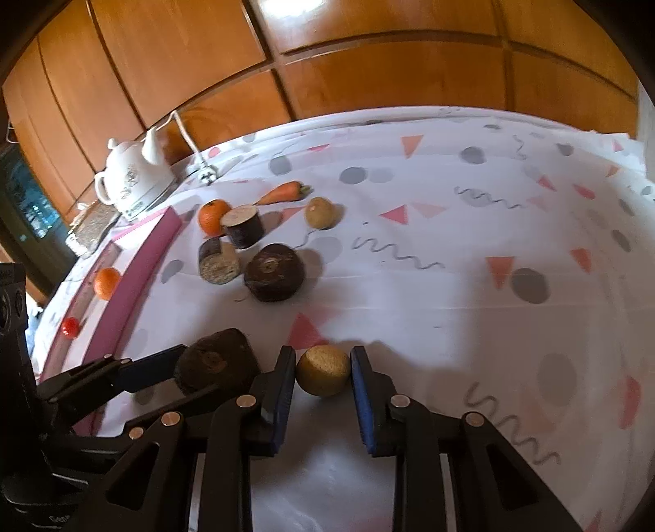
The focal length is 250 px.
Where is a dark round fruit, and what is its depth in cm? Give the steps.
Position in the image: (274, 276)
Edges: (253, 295), (295, 253)
Span in the image = sqrt((295 - 253)**2 + (295 - 253)**2) = 59 px
Actual span ~ 4.0 cm
Depth = focal length * actual span / span in the image = 250 * 4.0 / 59 = 16.9 cm
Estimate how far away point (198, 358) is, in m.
0.12
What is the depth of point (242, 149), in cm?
40.8
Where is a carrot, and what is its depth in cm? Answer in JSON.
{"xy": [292, 191], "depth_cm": 24.1}
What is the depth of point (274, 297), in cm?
16.1
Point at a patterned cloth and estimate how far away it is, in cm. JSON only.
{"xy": [487, 255], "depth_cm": 14.6}
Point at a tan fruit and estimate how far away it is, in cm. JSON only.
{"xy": [324, 366], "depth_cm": 10.9}
